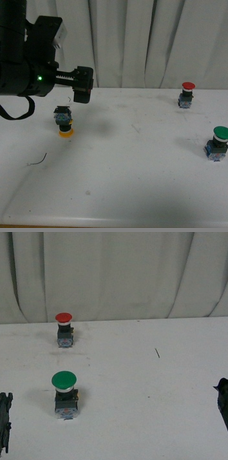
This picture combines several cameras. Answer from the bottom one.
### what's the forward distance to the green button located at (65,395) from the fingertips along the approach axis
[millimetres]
220 millimetres or so.

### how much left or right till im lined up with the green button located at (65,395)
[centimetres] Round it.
Just about 4 centimetres to the left.

